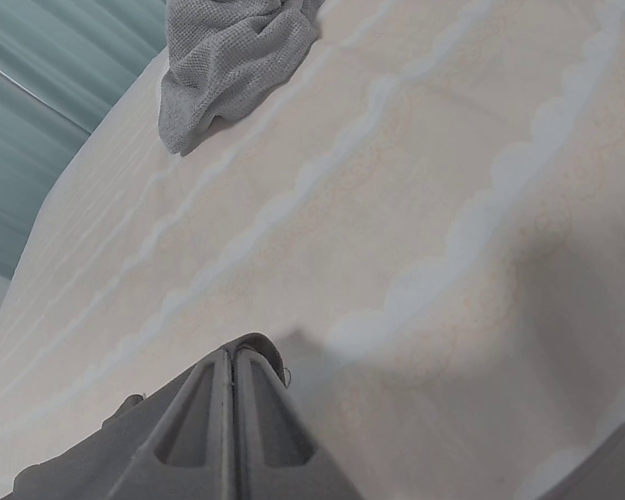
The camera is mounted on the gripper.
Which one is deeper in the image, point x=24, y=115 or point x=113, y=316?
point x=24, y=115
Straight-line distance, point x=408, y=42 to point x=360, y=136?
about 76 millimeters
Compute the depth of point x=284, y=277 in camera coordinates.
about 130 millimeters
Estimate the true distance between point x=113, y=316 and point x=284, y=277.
about 157 millimeters
